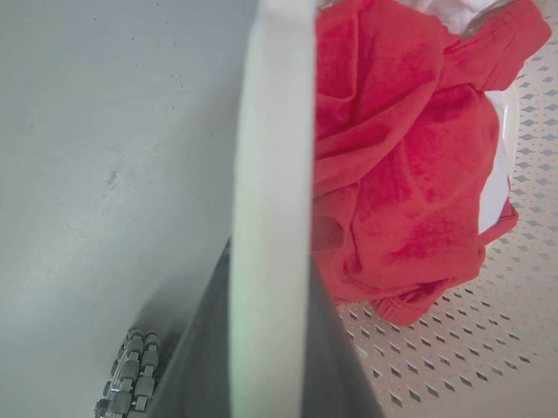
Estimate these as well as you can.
estimated depth of the surface at (434, 205): 6.9 inches.
the surface at (429, 244) camera depth: 7.3 inches.
the surface at (372, 198) depth value: 7.0 inches.
the surface at (429, 244) distance from the surface at (380, 268): 1.4 inches.
the surface at (467, 108) distance from lens: 7.0 inches.
